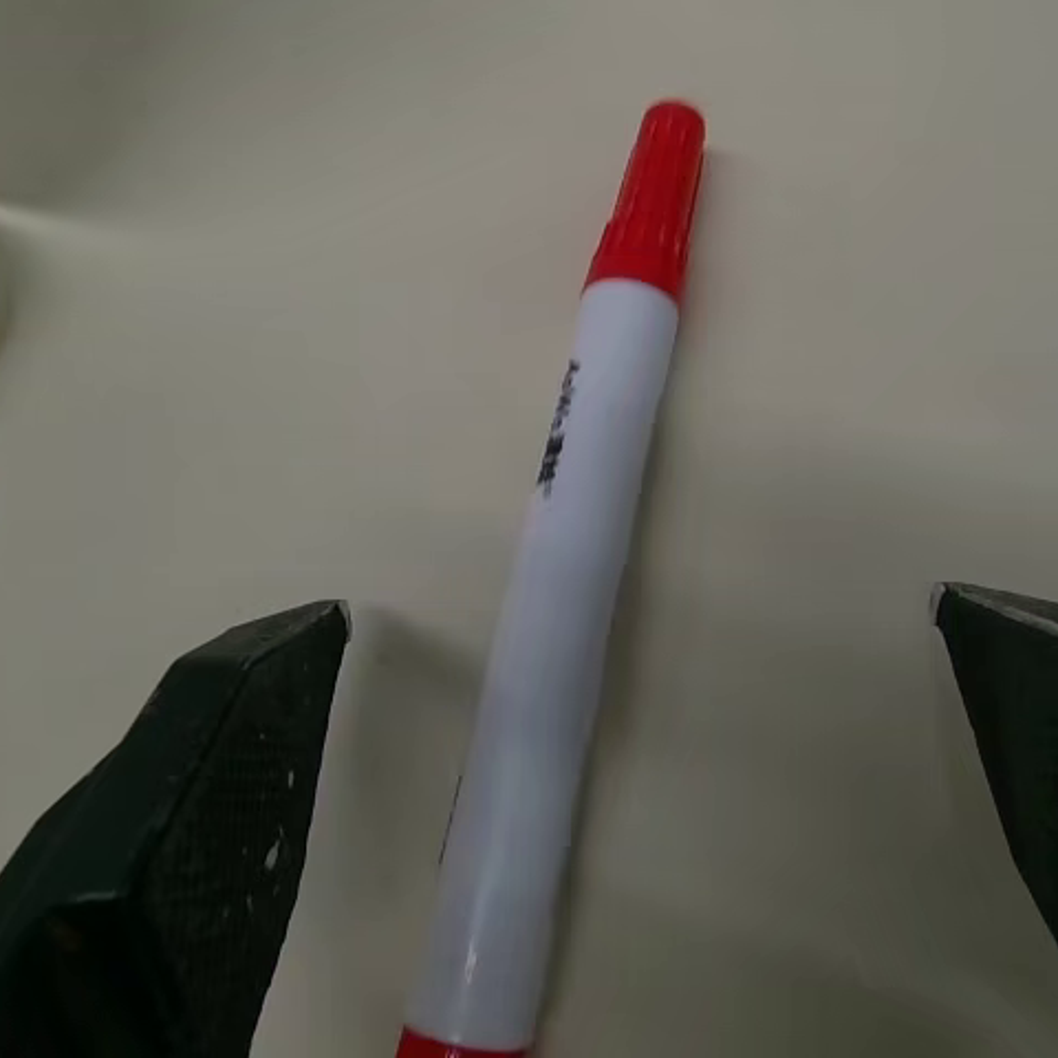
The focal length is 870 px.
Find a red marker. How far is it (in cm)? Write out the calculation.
Location: (560, 583)
Edge pixels: (511, 573), (616, 597)
Apparent size = √((616 - 511)² + (597 - 573)²) = 108 px
Actual size ≈ 1.4 cm
Depth = focal length × actual size / apparent size = 870 × 1.4 / 108 = 11.3 cm
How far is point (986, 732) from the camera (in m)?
0.089
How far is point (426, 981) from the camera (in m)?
0.097
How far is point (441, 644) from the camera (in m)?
0.117
